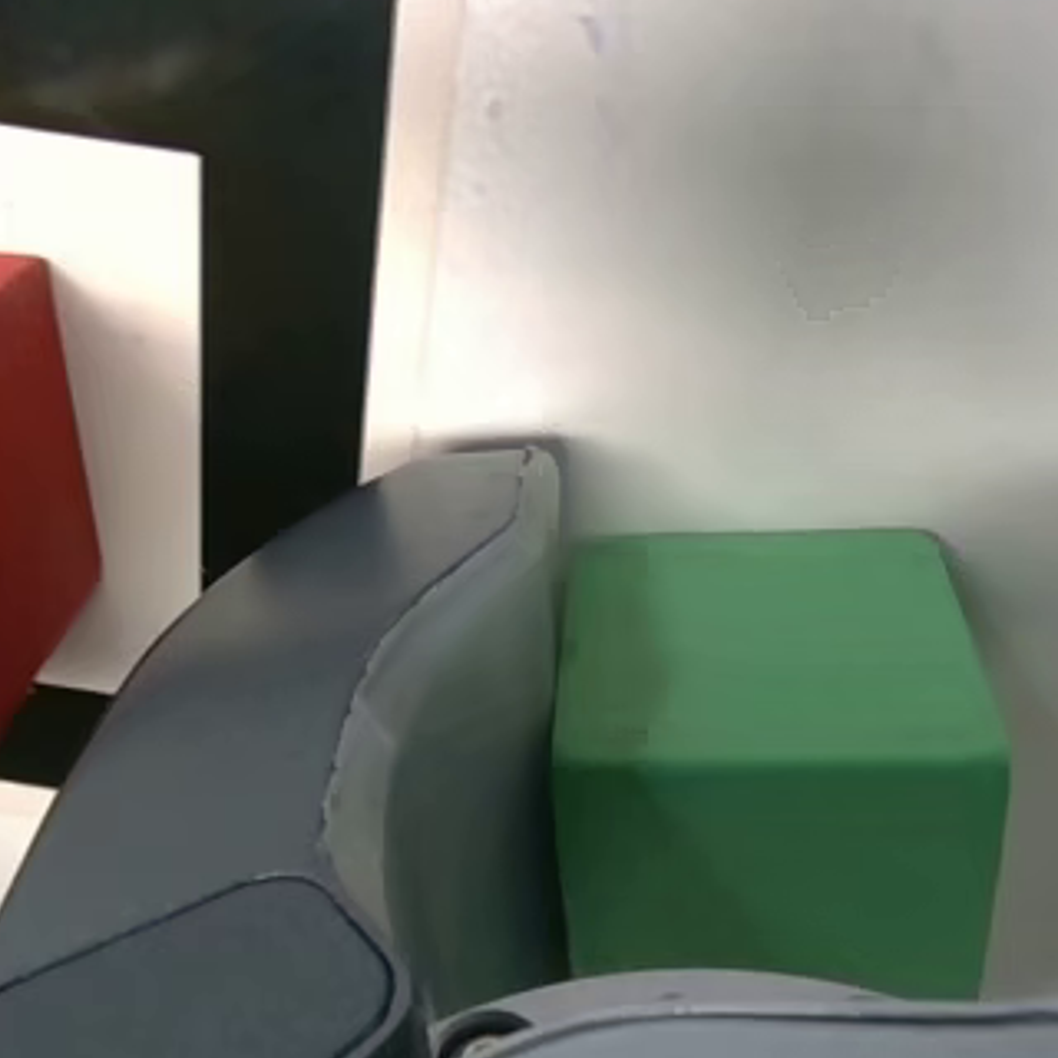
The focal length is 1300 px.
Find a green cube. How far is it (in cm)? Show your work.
Location: (781, 772)
Opposite edges: (553, 765), (1006, 765)
Size in pixels = 1006 - 553 = 453 px
True size ~ 3.9 cm
Distance from the camera = focal length * true size / size in pixels = 1300 * 3.9 / 453 = 11.2 cm
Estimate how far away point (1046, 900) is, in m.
0.17
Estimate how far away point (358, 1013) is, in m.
0.07
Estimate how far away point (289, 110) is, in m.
0.12
